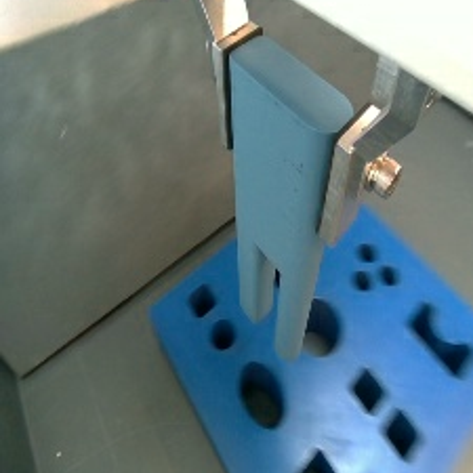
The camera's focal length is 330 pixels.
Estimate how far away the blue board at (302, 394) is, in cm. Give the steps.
Real size ~ 22.9 cm
Edges: (230, 469), (426, 267)
Apparent size = sqrt((426 - 230)**2 + (469 - 267)**2) = 281 px
Distance from the camera = focal length * real size / apparent size = 330 * 22.9 / 281 = 26.9 cm
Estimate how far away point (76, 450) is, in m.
0.29
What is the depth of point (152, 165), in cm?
35.5
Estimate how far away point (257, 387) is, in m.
0.31
